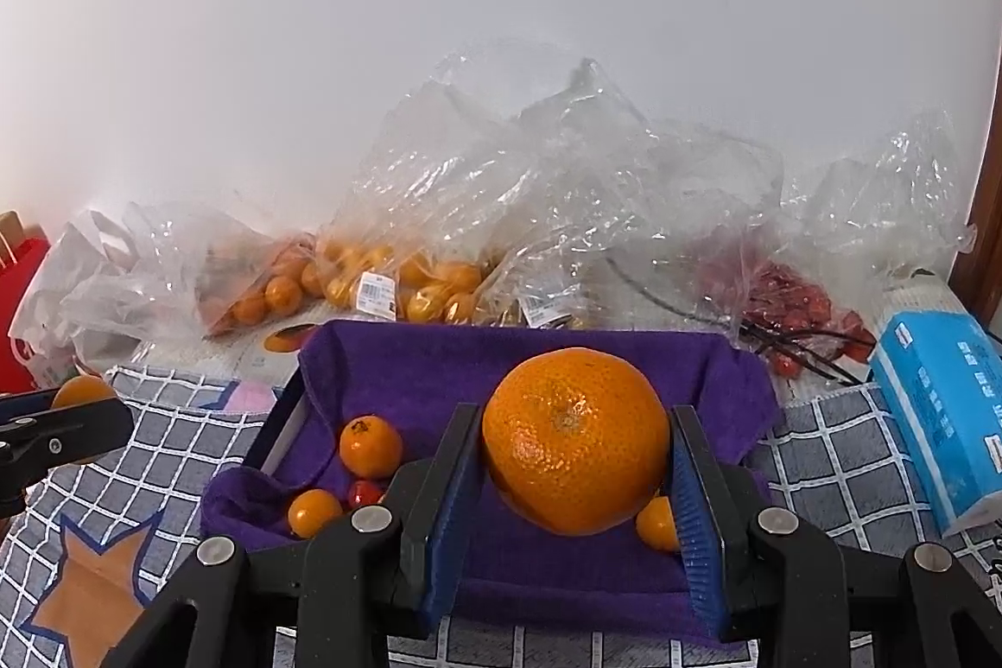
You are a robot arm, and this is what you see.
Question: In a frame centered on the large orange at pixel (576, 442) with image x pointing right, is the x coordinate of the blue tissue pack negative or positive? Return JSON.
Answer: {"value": "positive"}

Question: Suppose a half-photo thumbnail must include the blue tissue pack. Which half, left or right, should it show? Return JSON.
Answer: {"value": "right"}

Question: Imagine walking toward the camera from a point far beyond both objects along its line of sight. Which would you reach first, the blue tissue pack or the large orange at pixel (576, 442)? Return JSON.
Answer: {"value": "the blue tissue pack"}

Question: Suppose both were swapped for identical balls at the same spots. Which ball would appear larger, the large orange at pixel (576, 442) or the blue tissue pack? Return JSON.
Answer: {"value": "the large orange"}

